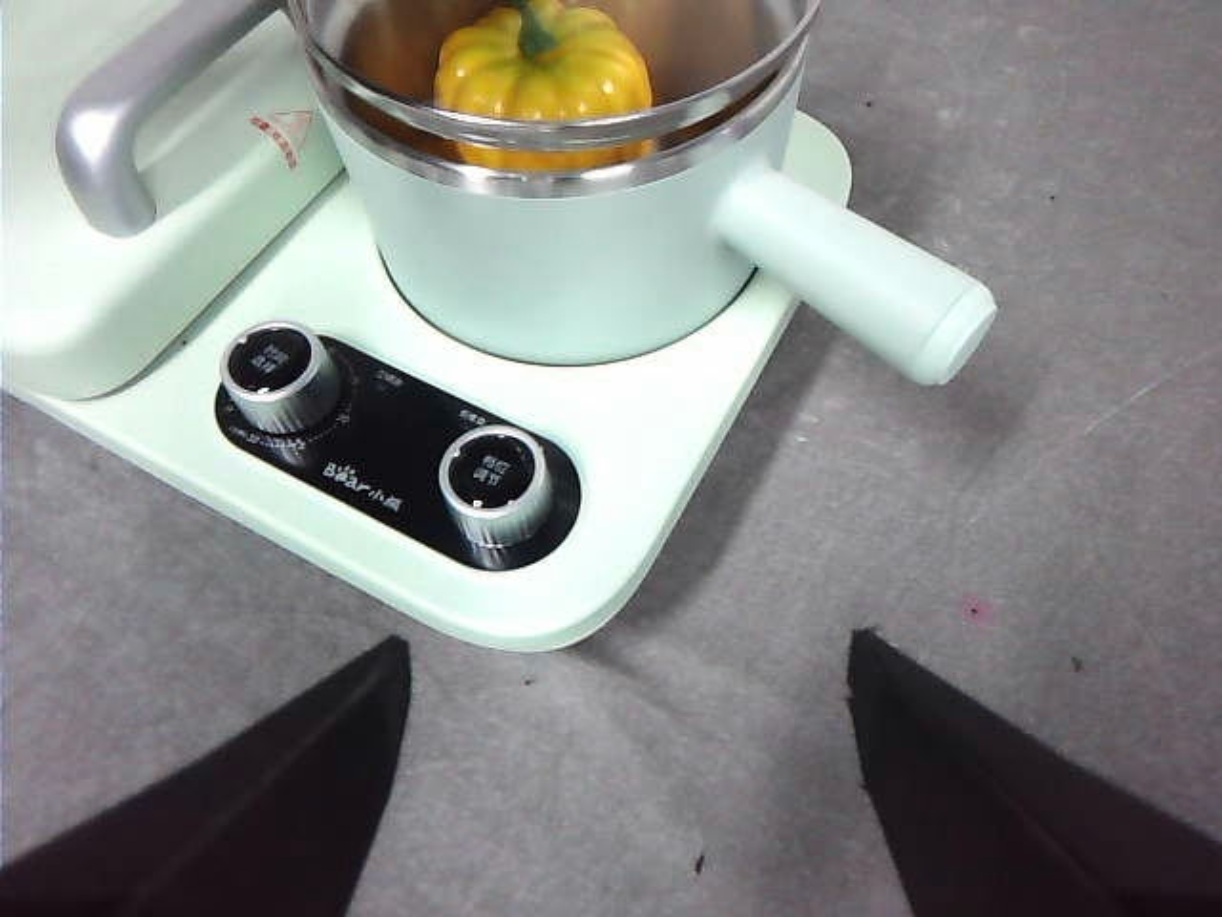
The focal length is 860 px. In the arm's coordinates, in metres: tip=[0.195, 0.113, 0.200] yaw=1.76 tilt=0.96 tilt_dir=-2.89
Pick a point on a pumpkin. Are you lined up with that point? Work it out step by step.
Pumpkin: at (543, 69)
Where the gripper would land if lowered vertically: (668, 867)
Error right in the picture ~ -0.035 m
Error up in the picture ~ 0.237 m
Picture right, in the arm's axes = (cos(yaw), sin(yaw)) = (cos(1.76), sin(1.76)) = (-0.188, 0.982)
Picture up, in the arm's axes = (-sin(yaw), cos(yaw)) = (-0.982, -0.188)
Move = error right * picture right + error up * picture up = -0.035 * (-0.188, 0.982) + 0.237 * (-0.982, -0.188) = (-0.226, -0.079) m
Goal = tip + move = (0.195, 0.113) + (-0.226, -0.079) = (-0.031, 0.034) m
Distance to move = sqrt((-0.226)**2 + (-0.079)**2) = 0.239 m
Lined up (within 0.02 m)? 0.239 >= 0.02, so no
